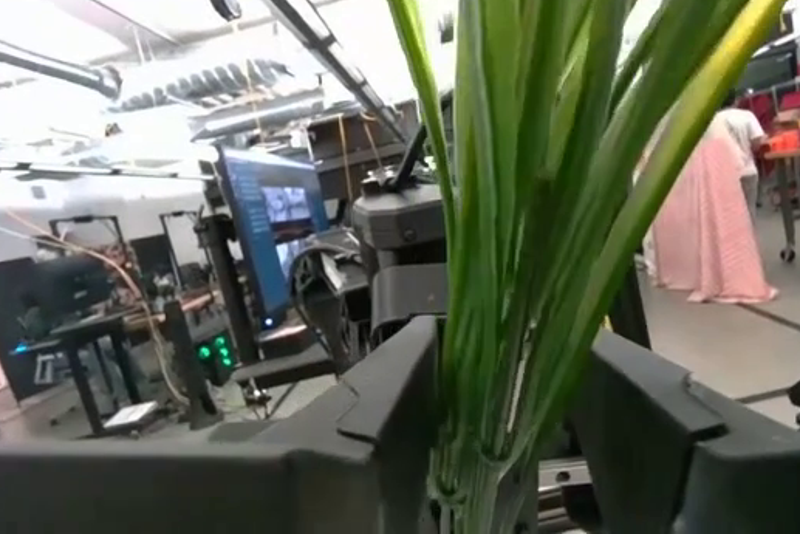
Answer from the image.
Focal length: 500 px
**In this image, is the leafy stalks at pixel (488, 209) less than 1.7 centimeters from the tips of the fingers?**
No

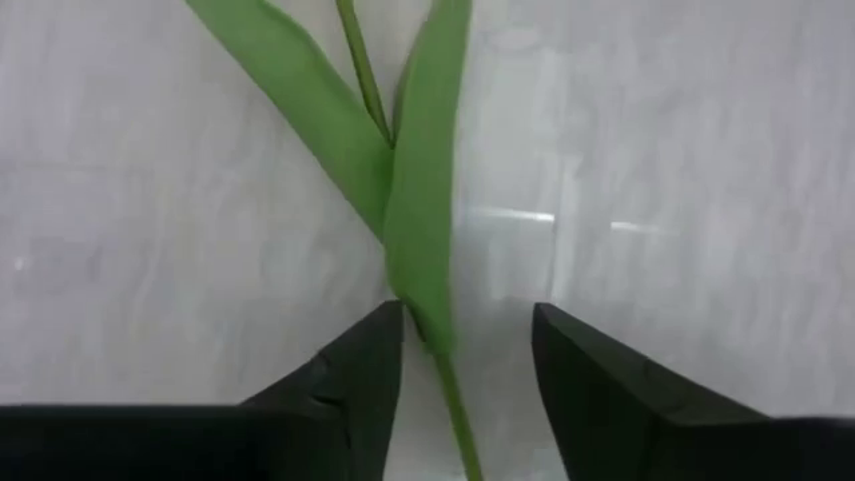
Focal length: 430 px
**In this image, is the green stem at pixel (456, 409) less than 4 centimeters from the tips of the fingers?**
Yes

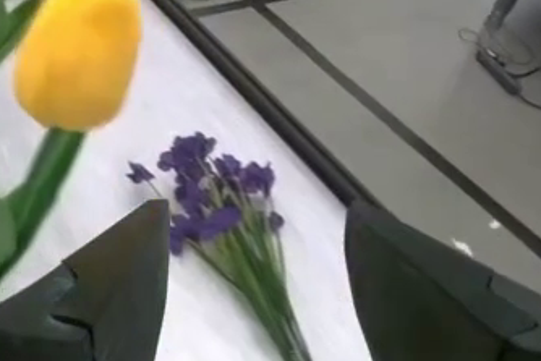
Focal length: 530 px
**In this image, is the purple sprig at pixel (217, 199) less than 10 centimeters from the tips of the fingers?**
No

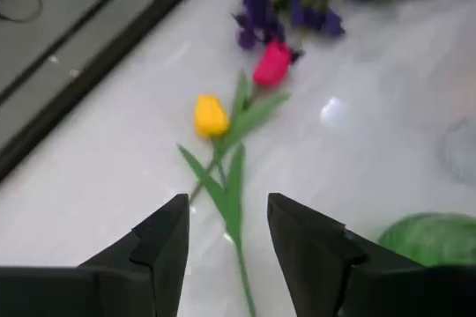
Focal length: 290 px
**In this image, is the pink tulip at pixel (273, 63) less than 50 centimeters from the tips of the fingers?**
Yes

